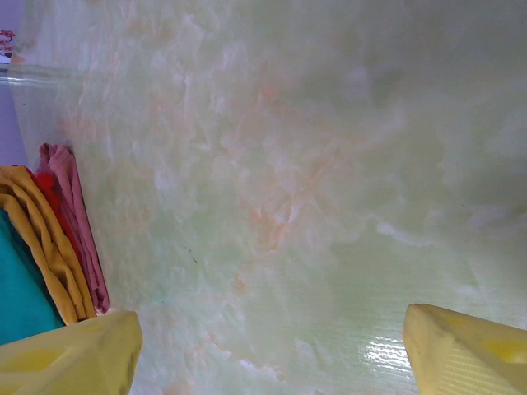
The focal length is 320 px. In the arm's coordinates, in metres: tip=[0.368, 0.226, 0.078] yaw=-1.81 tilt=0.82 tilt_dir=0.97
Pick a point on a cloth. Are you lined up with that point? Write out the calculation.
Cloth: at (31, 217)
Where the gripper would land if lowered straight down: (375, 264)
Offset right in the picture ≈ -0.369 m
Offset up in the picture ≈ -0.023 m (measured parallel to the ground, though from here the point appears above the landing spot)
Picture right, in the arm's axes = (cos(yaw), sin(yaw)) = (cos(-1.81), sin(-1.81)) = (-0.237, -0.972)
Picture up, in the arm's axes = (-sin(yaw), cos(yaw)) = (0.972, -0.237)
Move = offset right × picture right + offset up × picture up = -0.369 × (-0.237, -0.972) + (-0.023) × (0.972, -0.237) = (0.065, 0.364) m
Goal = tip + move = (0.368, 0.226) + (0.065, 0.364) = (0.433, 0.590) m
Length of the move = √(0.065² + 0.364²) = 0.370 m
Lined up (within 0.02 m)? 0.370 ≥ 0.02, so no
